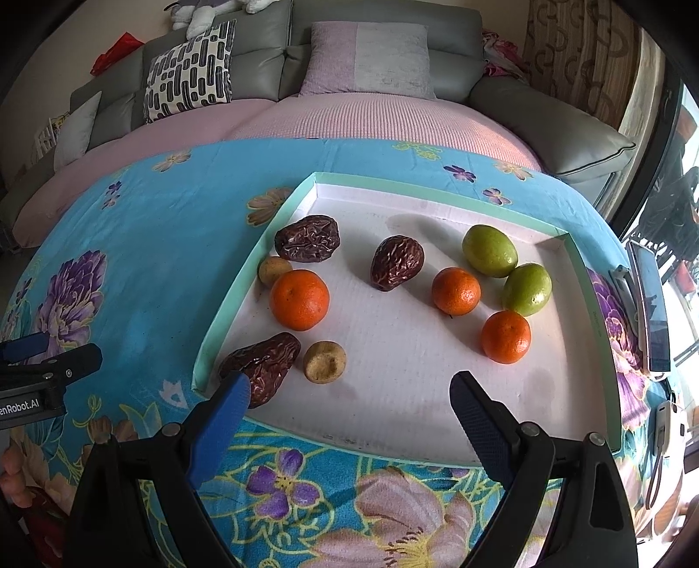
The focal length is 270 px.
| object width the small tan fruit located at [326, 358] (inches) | 1.0 |
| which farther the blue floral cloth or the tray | blue floral cloth |
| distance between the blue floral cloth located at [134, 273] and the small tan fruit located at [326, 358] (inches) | 9.0 |
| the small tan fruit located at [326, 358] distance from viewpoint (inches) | 5.8 |
